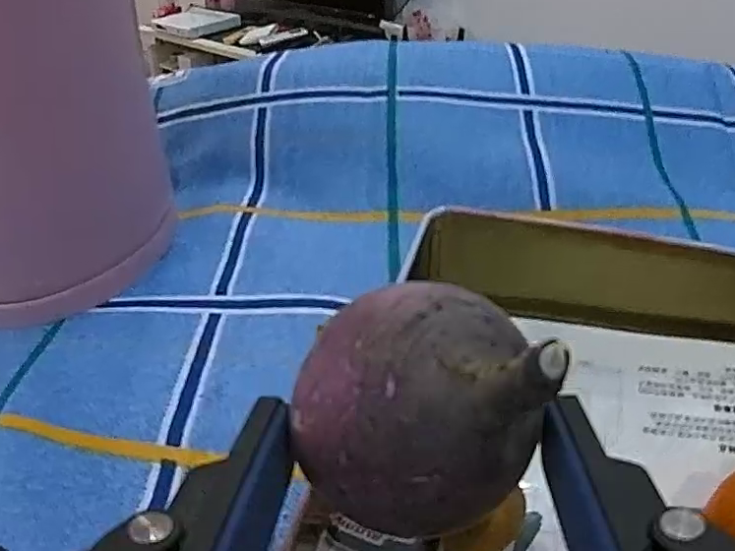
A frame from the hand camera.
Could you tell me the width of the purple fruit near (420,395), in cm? 4.4
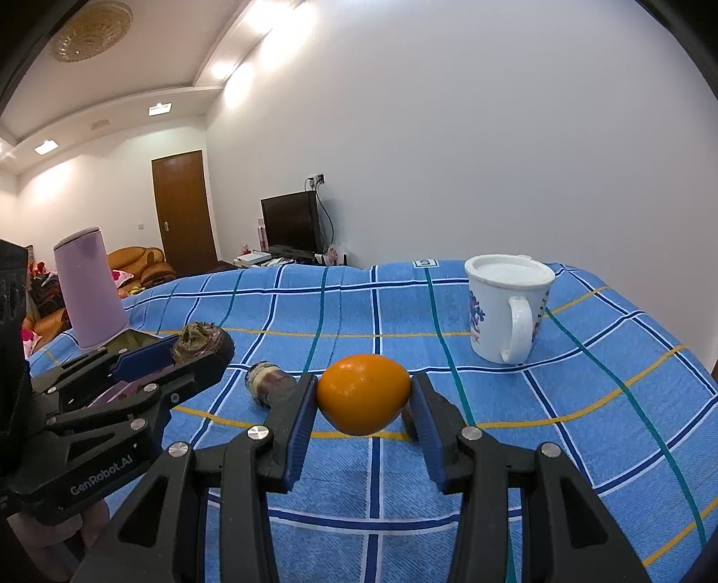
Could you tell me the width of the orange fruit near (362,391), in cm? 3.7
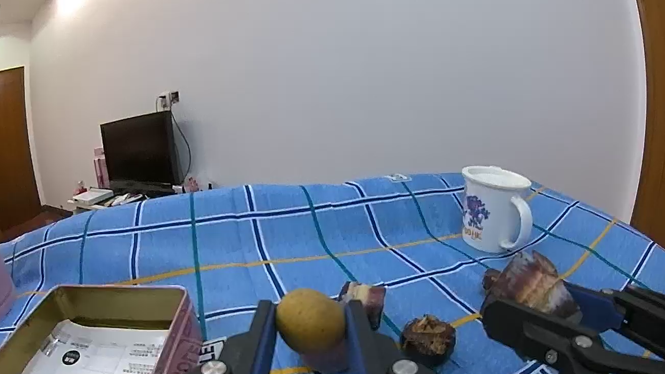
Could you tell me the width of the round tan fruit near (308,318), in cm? 2.5
